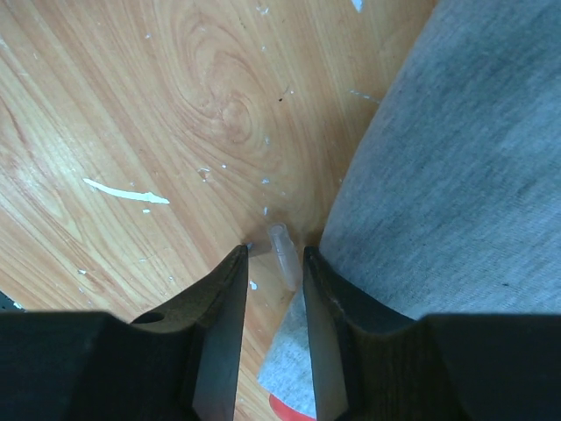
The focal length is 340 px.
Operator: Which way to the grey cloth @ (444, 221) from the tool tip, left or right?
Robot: right
